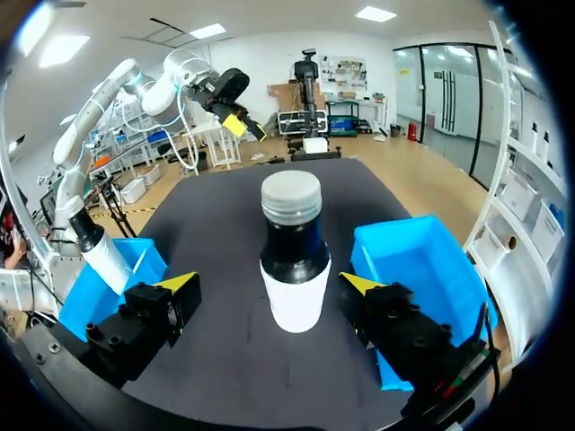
**To land on the bottle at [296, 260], should the cap at [290, 192] move up or down on screen?**
down

**At a 1.6 cm opening, is the cap at [290, 192] narrow enough for the gripper fingers?**
no

